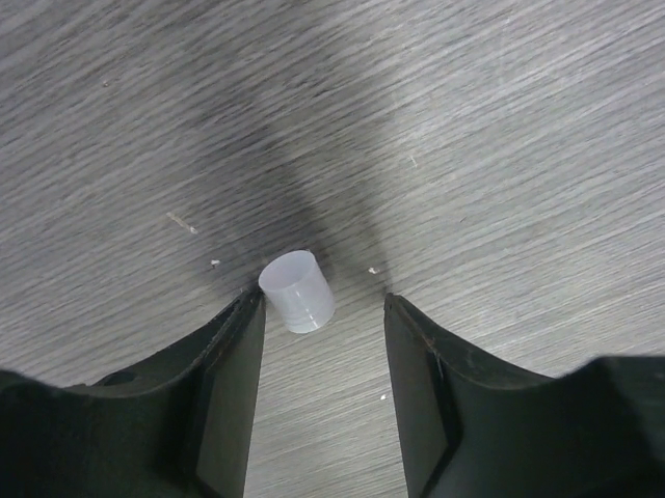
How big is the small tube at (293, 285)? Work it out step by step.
Physical size: about 2.8 cm
Opposite edges: (279, 256), (316, 329)
Apparent size = sqrt((316 - 279)^2 + (329 - 256)^2) = 82 px
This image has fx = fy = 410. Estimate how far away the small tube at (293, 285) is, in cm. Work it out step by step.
Distance from the camera = focal length * physical size / apparent size = 410 * 2.8 / 82 = 14.0 cm
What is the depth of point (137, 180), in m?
0.125
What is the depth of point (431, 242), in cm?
14.5
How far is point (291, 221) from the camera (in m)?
0.137
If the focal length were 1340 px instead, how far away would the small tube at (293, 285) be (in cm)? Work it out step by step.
Distance from the camera = focal length * physical size / apparent size = 1340 * 2.8 / 82 = 45.8 cm
